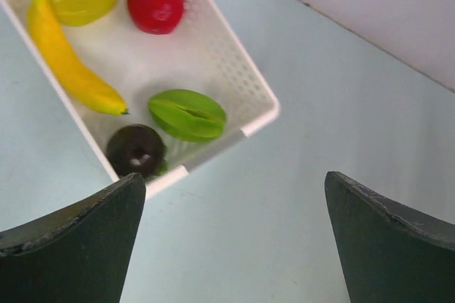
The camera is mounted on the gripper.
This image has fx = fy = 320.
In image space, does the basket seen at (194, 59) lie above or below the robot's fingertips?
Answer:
above
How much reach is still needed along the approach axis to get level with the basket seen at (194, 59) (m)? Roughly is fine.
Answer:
roughly 0.29 metres
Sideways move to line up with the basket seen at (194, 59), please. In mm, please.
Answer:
57 millimetres left
